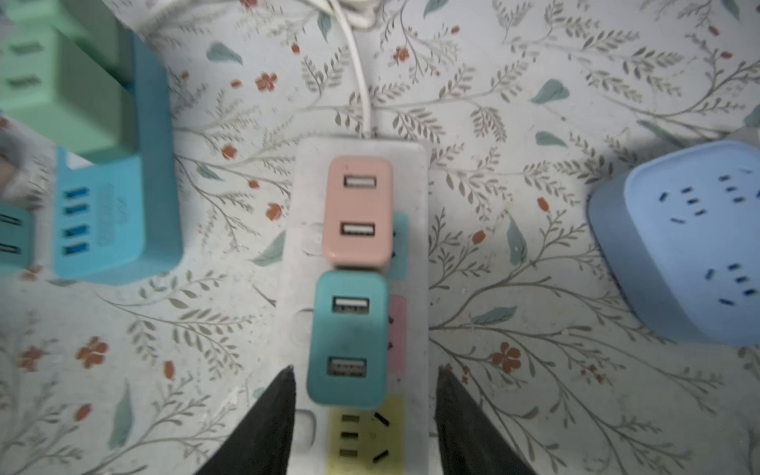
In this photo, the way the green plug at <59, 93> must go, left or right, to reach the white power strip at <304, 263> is right.
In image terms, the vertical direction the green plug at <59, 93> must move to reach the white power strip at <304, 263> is down.
